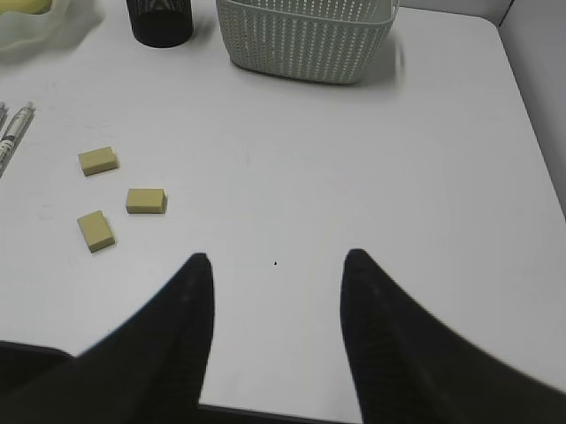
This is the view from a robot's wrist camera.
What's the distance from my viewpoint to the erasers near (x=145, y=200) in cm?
38.6 cm.
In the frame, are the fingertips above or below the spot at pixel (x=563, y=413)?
Above.
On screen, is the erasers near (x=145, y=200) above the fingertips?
Yes.
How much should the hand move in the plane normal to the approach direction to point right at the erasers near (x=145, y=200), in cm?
Left: 11.6 cm, down: 9.1 cm.
